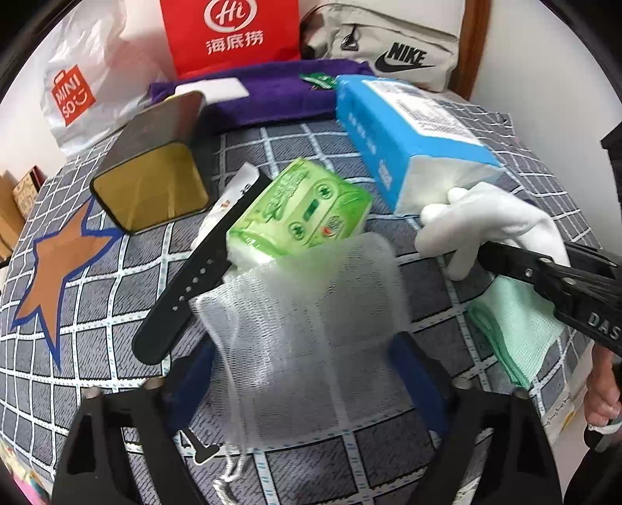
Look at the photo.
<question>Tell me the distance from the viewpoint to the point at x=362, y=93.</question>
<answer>About 15.3 cm.</answer>
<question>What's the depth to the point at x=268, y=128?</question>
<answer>About 21.6 cm.</answer>
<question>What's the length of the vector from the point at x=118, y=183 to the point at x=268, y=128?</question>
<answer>About 16.1 cm.</answer>
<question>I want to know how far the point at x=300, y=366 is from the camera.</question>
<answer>About 10.8 cm.</answer>
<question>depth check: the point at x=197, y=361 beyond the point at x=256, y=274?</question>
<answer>No.</answer>
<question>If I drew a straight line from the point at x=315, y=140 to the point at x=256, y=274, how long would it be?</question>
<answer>About 16.0 cm.</answer>
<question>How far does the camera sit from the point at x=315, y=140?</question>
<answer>About 20.3 cm.</answer>
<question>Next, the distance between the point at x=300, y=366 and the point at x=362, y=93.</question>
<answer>About 20.2 cm.</answer>
